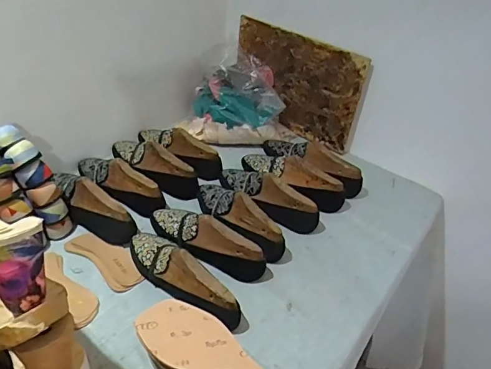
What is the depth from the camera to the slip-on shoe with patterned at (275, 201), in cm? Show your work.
Edge pixels: (223, 169), (314, 229)
Real size across the line of sight ≈ 23.2 cm
Size in the image = sqrt((314 - 223)^2 + (229 - 169)^2) = 109 px
Focal length ≈ 420 px
Depth = focal length * real size / size in the image = 420 * 23.2 / 109 = 89.4 cm
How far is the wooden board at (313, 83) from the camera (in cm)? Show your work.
Edge pixels: (238, 45), (367, 89)
Real size across the line of sight ≈ 35.1 cm
Size in the image = sqrt((367 - 238)^2 + (89 - 45)^2) = 136 px
Depth = focal length * real size / size in the image = 420 * 35.1 / 136 = 108.4 cm
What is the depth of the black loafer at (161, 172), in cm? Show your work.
Edge pixels: (115, 142), (195, 198)
Real size across the line of sight ≈ 21.9 cm
Size in the image = sqrt((195 - 115)^2 + (198 - 142)^2) = 98 px
Depth = focal length * real size / size in the image = 420 * 21.9 / 98 = 93.9 cm
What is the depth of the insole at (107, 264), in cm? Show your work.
Edge pixels: (79, 235), (137, 284)
Real size across the line of sight ≈ 13.9 cm
Size in the image = sqrt((137 - 79)^2 + (284 - 235)^2) = 76 px
Depth = focal length * real size / size in the image = 420 * 13.9 / 76 = 76.8 cm
